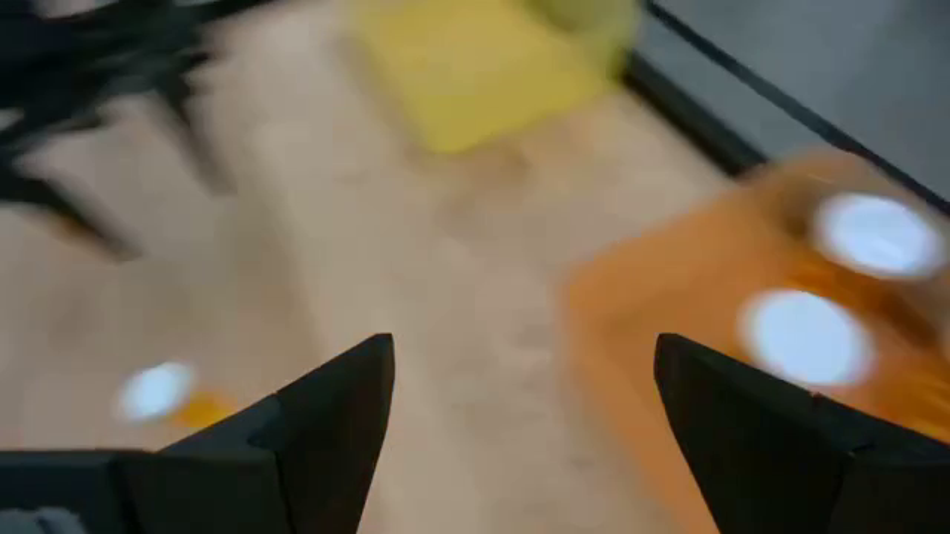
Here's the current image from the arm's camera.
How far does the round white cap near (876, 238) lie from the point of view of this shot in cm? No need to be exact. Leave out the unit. 23
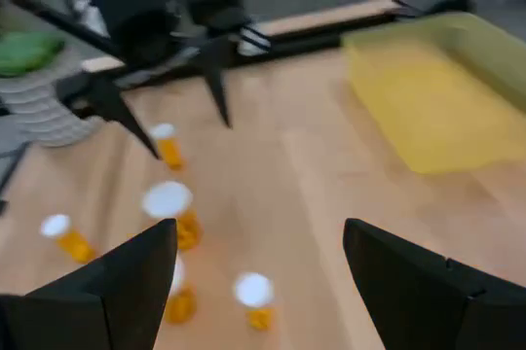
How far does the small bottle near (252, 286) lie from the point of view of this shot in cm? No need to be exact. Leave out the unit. 24
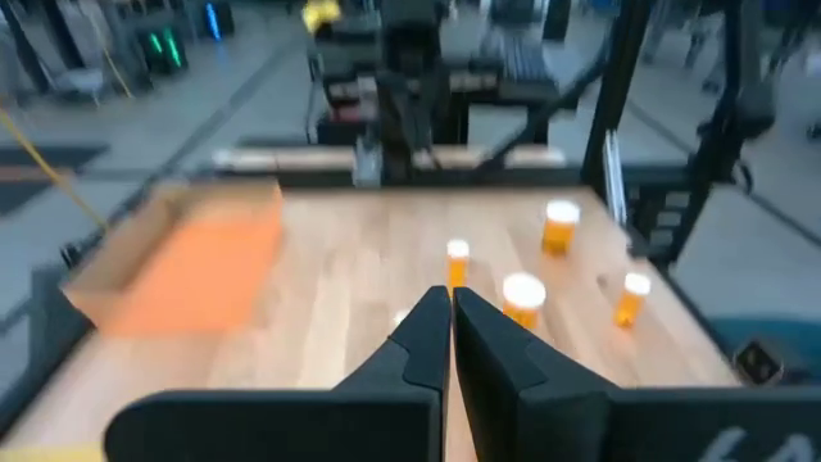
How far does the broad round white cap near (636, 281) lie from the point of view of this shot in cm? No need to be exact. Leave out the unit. 47
